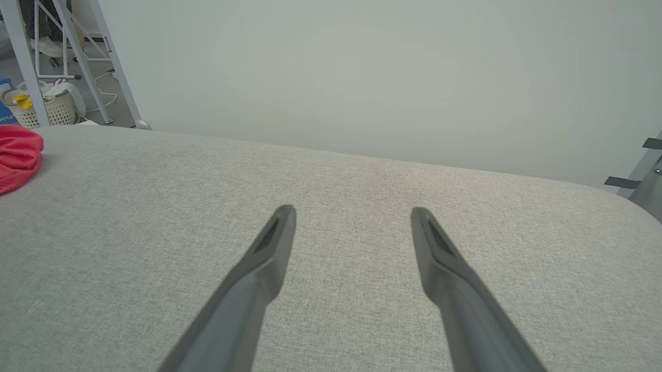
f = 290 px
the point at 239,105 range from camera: 65.4 cm
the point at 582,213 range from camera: 33.8 cm
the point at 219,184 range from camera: 34.3 cm
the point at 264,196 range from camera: 32.5 cm
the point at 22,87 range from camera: 117.3 cm
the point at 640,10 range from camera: 36.6 cm
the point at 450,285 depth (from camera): 7.6 cm
